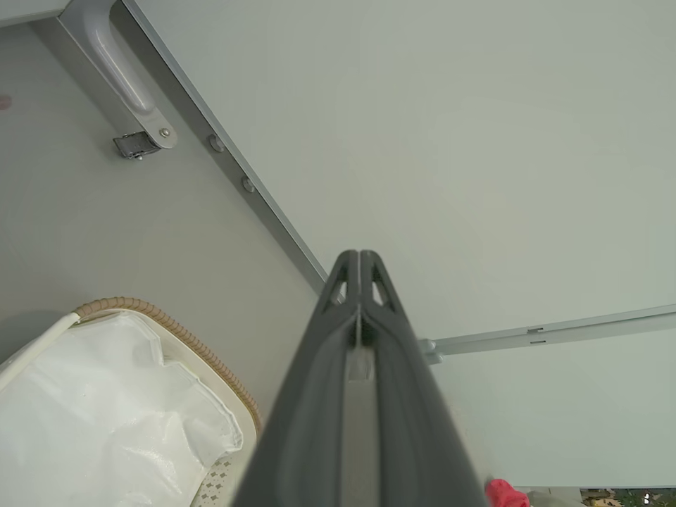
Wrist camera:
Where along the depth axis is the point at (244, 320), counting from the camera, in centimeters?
It's roughly 66 cm from the lens.
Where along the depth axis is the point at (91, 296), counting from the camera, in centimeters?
It's roughly 45 cm from the lens.
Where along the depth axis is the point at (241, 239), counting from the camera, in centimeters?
It's roughly 71 cm from the lens.
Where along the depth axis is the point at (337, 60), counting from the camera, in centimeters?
It's roughly 50 cm from the lens.
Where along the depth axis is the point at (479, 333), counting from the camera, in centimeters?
It's roughly 82 cm from the lens.
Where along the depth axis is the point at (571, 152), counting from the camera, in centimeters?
It's roughly 51 cm from the lens.
